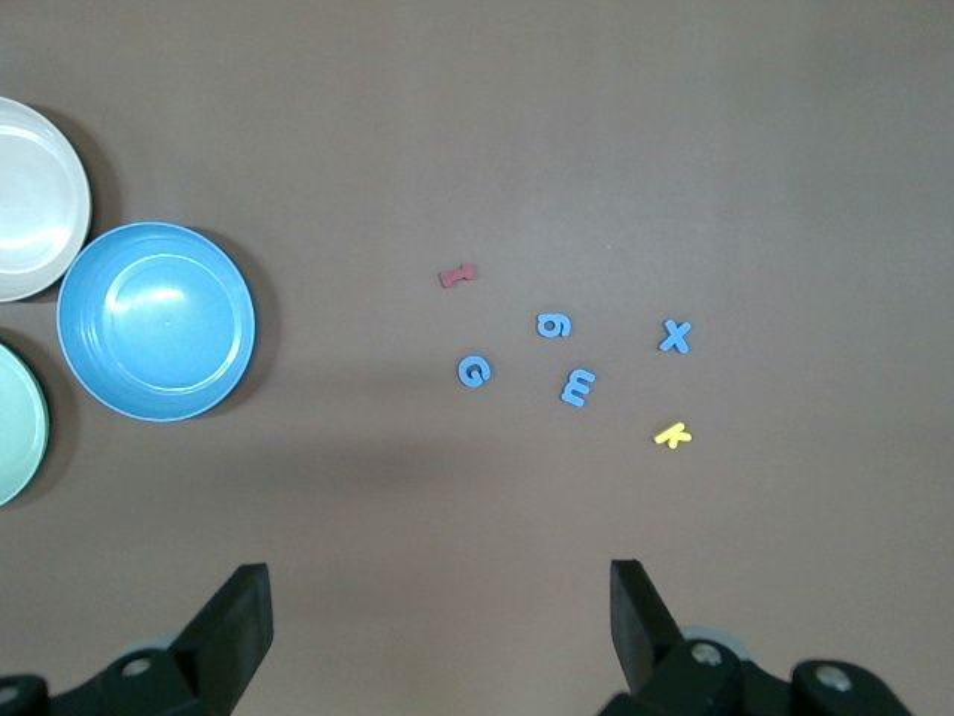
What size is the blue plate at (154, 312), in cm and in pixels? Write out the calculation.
True span ≈ 19.5 cm
Edges: (155, 223), (155, 419)
Span in the image = 419 - 223 = 196 px
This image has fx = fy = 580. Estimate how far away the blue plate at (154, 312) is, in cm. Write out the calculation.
Distance = focal length × true span / span in the image = 580 × 19.5 / 196 = 57.7 cm
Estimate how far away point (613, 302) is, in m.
0.587
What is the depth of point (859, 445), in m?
0.597
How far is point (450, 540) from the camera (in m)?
0.610
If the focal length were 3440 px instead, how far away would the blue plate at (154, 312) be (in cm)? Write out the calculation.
Distance = focal length × true span / span in the image = 3440 × 19.5 / 196 = 342.2 cm
